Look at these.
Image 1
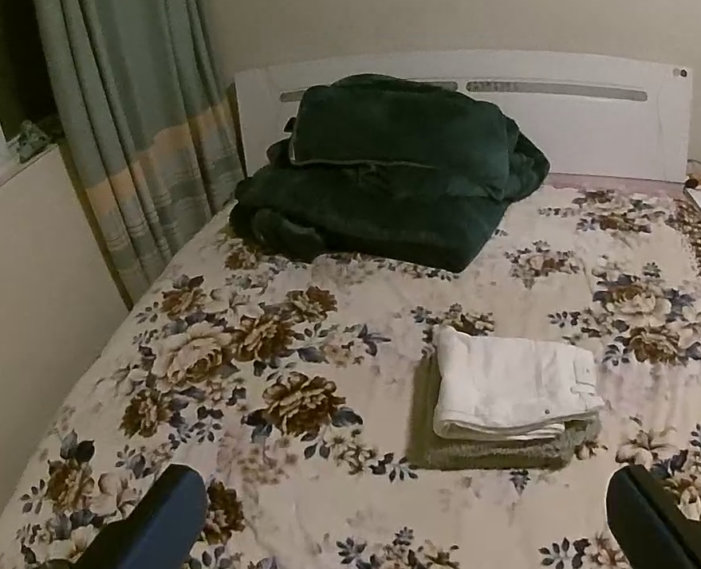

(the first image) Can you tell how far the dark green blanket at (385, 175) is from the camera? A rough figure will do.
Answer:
Roughly 139cm.
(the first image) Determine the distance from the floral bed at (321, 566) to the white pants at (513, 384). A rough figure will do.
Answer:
Around 44cm, point to point.
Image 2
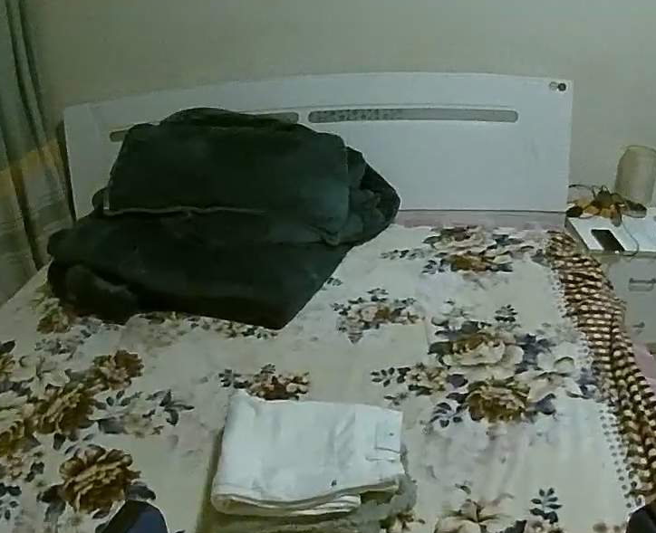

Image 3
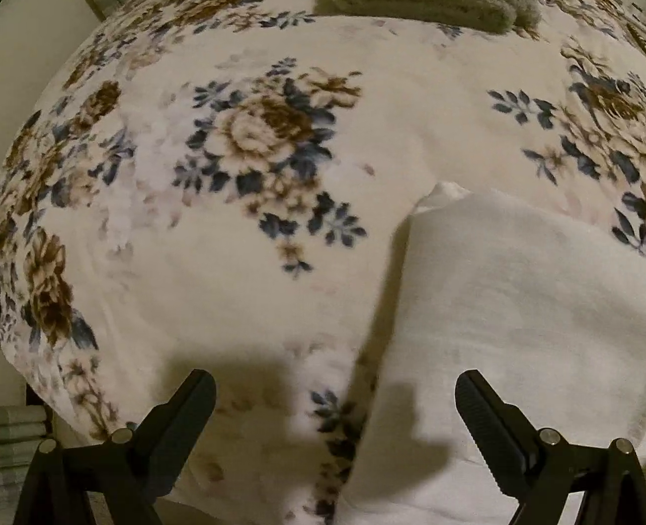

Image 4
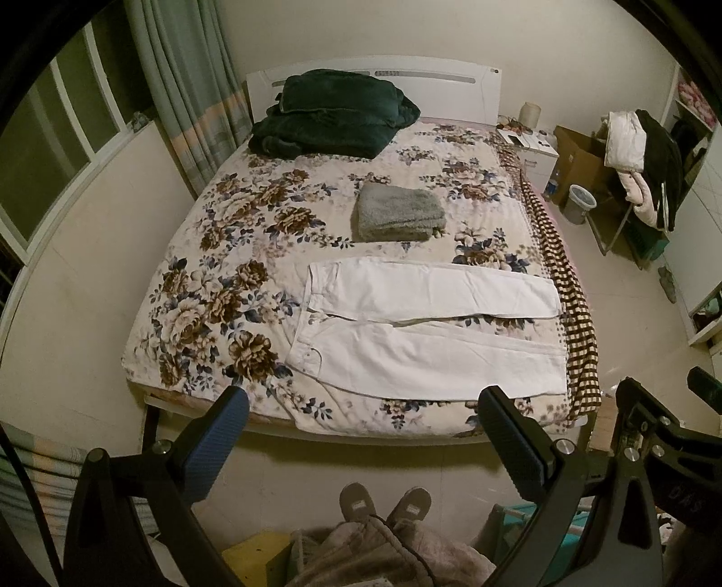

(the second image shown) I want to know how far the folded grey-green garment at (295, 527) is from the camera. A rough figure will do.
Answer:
74cm, roughly.
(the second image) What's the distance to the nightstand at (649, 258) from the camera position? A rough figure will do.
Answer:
159cm from the camera.
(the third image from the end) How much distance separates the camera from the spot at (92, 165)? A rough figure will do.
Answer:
Maybe 196cm.
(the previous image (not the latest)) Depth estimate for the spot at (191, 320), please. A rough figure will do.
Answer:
Close to 20cm.
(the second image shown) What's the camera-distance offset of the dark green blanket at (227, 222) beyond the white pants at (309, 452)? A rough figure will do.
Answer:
Close to 63cm.
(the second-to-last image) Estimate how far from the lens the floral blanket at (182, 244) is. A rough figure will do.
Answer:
It's 22cm away.
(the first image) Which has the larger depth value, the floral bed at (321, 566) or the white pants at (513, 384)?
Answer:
The white pants.
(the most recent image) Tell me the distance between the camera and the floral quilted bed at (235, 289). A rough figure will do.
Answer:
Its depth is about 83cm.
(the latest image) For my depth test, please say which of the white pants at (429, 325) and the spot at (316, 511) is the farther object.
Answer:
It's the spot at (316, 511).
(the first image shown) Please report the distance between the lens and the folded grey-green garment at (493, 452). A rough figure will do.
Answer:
Roughly 74cm from the viewpoint.
